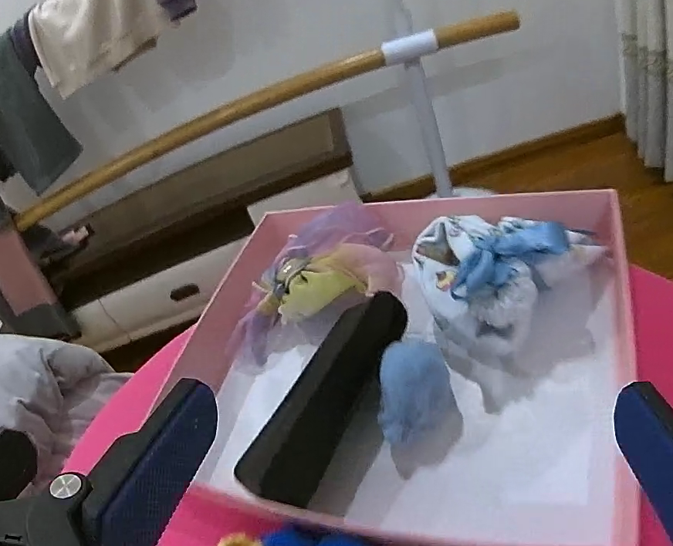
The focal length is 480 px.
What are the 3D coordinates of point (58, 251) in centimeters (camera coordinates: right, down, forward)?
(-99.9, -6.2, 148.7)

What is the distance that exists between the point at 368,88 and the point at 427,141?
0.311 meters

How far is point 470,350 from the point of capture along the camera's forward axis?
1.000 ft

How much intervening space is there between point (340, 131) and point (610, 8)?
3.668 feet

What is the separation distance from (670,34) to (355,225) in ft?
4.082

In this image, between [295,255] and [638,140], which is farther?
[638,140]

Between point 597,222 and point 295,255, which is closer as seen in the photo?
point 597,222

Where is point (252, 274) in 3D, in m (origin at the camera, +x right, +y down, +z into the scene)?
(-0.071, 0.002, 0.401)

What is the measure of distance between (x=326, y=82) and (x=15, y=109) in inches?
36.74

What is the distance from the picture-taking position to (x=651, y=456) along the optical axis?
80mm

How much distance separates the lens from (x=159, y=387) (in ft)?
1.239

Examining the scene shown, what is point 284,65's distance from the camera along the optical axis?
1.456 metres

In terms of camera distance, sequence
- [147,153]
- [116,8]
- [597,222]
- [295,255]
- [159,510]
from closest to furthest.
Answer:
[159,510] → [597,222] → [295,255] → [116,8] → [147,153]

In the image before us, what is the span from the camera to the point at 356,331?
27.9 cm

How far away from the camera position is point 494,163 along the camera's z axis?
5.799 feet

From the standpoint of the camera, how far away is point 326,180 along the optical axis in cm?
130.3

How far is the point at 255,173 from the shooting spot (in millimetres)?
1367

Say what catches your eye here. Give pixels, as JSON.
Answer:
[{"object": "pink box", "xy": [620, 540]}]
